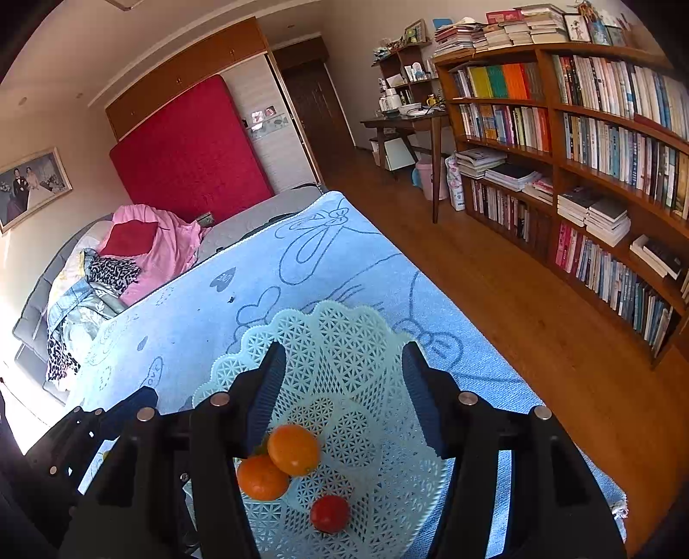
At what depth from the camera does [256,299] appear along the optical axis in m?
0.377

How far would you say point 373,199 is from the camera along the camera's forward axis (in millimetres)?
2467

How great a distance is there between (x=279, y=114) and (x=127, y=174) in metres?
2.164

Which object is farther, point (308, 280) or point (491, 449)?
point (308, 280)

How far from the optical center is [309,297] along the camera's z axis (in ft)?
1.120

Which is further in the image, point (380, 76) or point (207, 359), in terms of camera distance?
point (380, 76)

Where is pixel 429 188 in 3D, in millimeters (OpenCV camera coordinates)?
(733, -770, 2013)

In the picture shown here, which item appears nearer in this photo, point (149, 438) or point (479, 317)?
point (149, 438)

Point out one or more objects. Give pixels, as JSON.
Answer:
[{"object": "red tomato", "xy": [330, 513]}]

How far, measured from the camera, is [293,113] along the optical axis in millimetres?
2855

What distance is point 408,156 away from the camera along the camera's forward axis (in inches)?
101.10

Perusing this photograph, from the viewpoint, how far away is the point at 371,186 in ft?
9.052

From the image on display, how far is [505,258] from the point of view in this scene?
126.1cm

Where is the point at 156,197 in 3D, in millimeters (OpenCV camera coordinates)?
(-2328, -1069, 2614)

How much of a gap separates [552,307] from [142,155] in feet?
13.420

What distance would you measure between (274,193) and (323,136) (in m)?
2.533

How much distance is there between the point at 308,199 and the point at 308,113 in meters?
3.914

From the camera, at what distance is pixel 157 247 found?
1.503m
